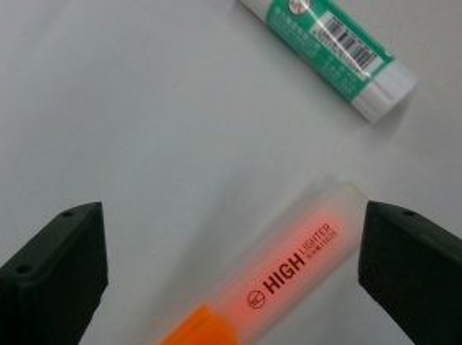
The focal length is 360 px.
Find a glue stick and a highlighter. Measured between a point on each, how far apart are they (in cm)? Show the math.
Glue stick: pixel (370, 78), depth ~ 14.7 cm
Highlighter: pixel (313, 245), depth ~ 14.6 cm
Difference in the image plane ~ 7.4 cm
Depth difference = 14.7 - 14.6 = 0.1 cm
Total distance = sqrt(difference in the image plane**2 + depth difference**2) = sqrt(7.4**2 + 0.1**2) = 7.4 cm
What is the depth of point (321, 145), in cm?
16.7
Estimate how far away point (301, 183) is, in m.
0.16
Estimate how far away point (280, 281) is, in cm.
14.4
